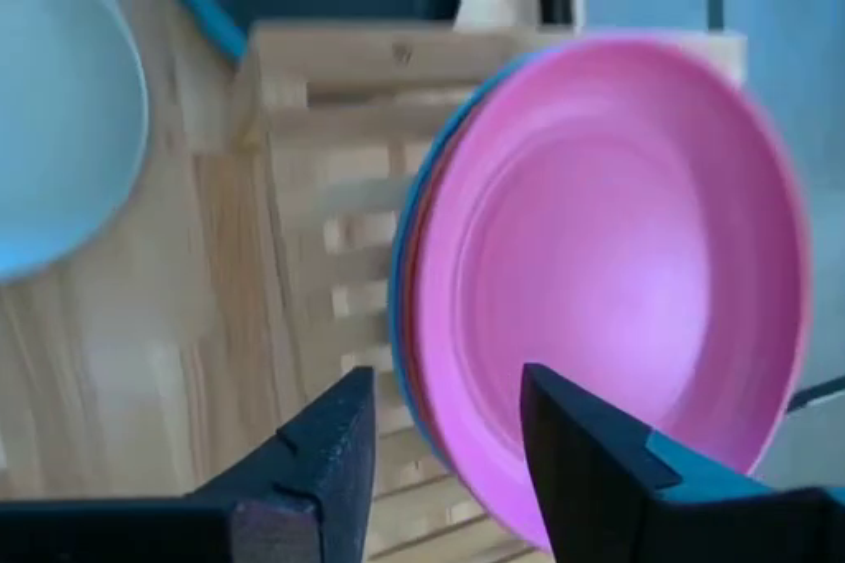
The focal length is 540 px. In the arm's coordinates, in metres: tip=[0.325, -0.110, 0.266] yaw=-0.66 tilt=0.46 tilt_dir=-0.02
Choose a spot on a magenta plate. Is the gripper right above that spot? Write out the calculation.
Magenta plate: pixel (615, 265)
Going straight down, the gripper lands at: (326, 321)
Offset right in the image ≈ 0.105 m
Offset up in the image ≈ 0.022 m
Image right, in the arm's axes = (cos(yaw), sin(yaw)) = (cos(-0.66), sin(-0.66)) = (0.790, -0.613)
Image up, in the arm's axes = (-sin(yaw), cos(yaw)) = (0.613, 0.790)
Move = offset right · image right + offset up · image up = 0.105 · (0.790, -0.613) + 0.022 · (0.613, 0.790) = (0.096, -0.047) m
Target = tip + move = (0.325, -0.110) + (0.096, -0.047) = (0.421, -0.157) m
Length of the move = √(0.096² + (-0.047)²) = 0.107 m
Lined up (within 0.02 m)? 0.107 ≥ 0.02, so no
